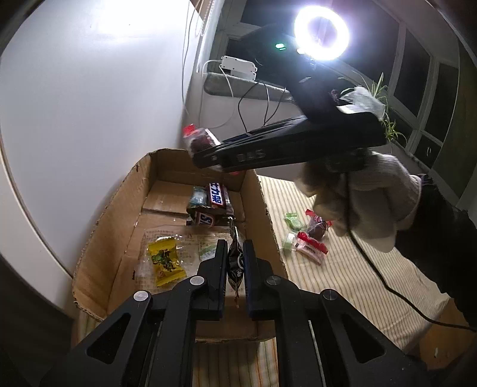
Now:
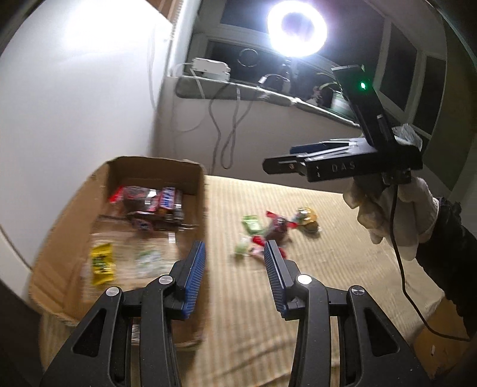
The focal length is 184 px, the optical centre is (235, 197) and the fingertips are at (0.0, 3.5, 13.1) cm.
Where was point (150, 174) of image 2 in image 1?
[189, 168]
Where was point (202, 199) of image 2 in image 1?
[256, 196]
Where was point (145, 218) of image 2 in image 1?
[208, 213]
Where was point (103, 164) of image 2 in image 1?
[146, 155]
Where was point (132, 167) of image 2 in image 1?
[173, 160]
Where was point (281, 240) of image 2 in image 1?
[322, 237]
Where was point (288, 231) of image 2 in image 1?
[327, 228]
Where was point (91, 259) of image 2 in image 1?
[151, 255]
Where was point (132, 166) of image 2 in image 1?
[173, 159]
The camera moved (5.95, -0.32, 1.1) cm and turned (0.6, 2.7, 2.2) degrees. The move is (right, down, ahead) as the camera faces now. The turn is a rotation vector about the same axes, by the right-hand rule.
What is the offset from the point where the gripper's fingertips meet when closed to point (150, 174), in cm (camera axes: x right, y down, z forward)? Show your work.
Match in image 1: (189, 168)
Lens distortion: too large to triangulate
Estimated depth ≈ 28.8 cm
Right of the camera ≈ -14.4 cm
Down from the camera ≈ -3.8 cm
From the fingertips = (right, down, depth) - fingertips = (-14.4, -3.8, 28.8) - (0.0, 3.5, 13.1) = (-14.4, -7.3, 15.7) cm
Would closing now pinch that exact spot? no
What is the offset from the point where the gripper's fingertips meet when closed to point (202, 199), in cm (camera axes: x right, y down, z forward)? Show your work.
Match in image 1: (256, 196)
Lens distortion: small
Without the rotation = (256, 196) rotated by (-0.6, -2.7, -2.2) degrees = (247, 197)
Disparity in x = 247 - 202 = 45 px
Pixels from centre = 247 - 235 = 12 px
Depth = (focal length × move right - pixels from centre × move ahead) / disparity = (184 × 5.95 - 12 × 1.1) / 45 = (1094.8 - 13.2) / 45 = 1081.6 / 45 = 24.0 cm
Right of the camera = (x - centre x) × depth / focal length = (202 - 235) × 24.0 / 184 = -4.3 cm
Down from the camera = (y - centre y) × depth / focal length = (199 - 197) × 24.0 / 184 = 0.3 cm
From the fingertips = (right, down, depth) - fingertips = (-4.3, 0.3, 24.0) - (0.0, 3.5, 13.1) = (-4.3, -3.2, 10.9) cm
Would closing now pinch that exact spot? no
